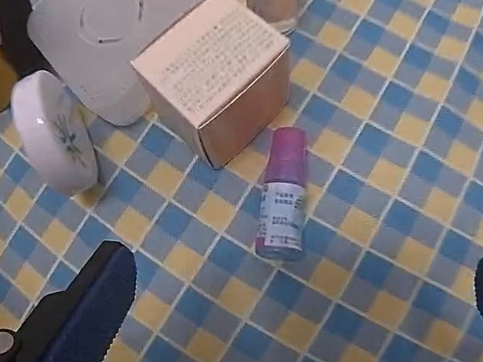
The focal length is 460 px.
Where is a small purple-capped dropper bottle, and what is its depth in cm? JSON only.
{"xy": [284, 182], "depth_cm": 18.8}
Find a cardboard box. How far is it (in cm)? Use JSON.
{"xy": [214, 76], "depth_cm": 16.9}
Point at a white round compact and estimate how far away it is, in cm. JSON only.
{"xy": [58, 146], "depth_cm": 15.9}
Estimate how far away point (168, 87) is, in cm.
16.6
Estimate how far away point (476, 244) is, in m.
0.20
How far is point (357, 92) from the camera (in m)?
0.23
